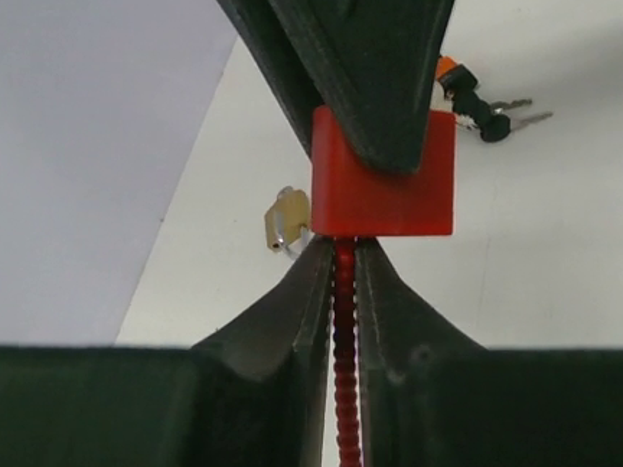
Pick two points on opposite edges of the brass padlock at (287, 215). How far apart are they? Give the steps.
Real size ≈ 6.3 cm
Edge pixels: (287, 188), (287, 254)
Size in the image = 254 - 188 = 66 px
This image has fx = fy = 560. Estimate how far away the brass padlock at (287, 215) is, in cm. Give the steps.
Depth = focal length × real size / size in the image = 560 × 6.3 / 66 = 53.5 cm
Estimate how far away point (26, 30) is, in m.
0.605
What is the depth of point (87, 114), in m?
0.646
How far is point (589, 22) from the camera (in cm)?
41.3
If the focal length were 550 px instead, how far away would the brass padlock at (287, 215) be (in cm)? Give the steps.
Depth = focal length × real size / size in the image = 550 × 6.3 / 66 = 52.5 cm
